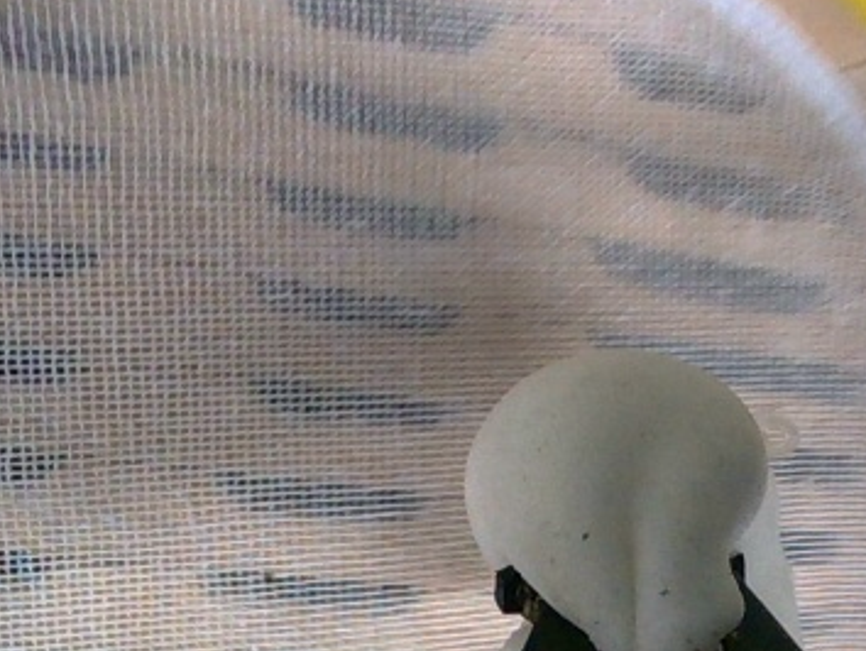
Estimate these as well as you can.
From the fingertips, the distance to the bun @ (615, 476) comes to 22 mm.
